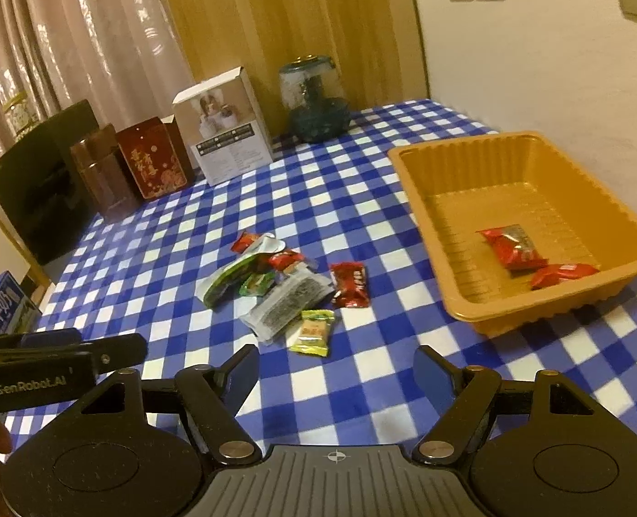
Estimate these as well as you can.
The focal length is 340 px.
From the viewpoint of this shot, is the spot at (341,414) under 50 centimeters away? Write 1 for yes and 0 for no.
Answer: 1
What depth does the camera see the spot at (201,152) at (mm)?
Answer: Around 573 millimeters.
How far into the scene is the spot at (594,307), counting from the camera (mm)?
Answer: It's 223 millimeters away.
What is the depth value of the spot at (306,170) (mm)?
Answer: I'd estimate 549 millimeters.
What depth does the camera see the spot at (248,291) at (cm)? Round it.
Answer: Close to 35 centimeters.
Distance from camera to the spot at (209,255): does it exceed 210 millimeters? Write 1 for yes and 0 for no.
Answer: 1
